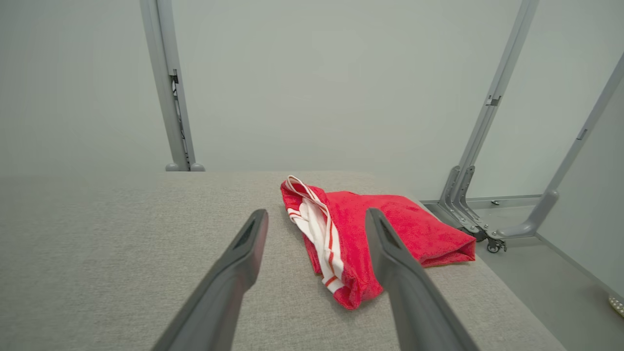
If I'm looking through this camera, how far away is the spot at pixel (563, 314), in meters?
Its depth is about 0.648m.

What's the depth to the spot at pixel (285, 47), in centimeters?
It's about 64.5cm away.

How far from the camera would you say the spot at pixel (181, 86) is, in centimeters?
Estimated at 64.1cm.

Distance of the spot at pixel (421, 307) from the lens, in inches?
I'd estimate 2.5in.

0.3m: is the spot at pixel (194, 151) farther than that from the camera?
yes

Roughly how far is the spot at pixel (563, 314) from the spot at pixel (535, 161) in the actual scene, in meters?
roughly 0.693m

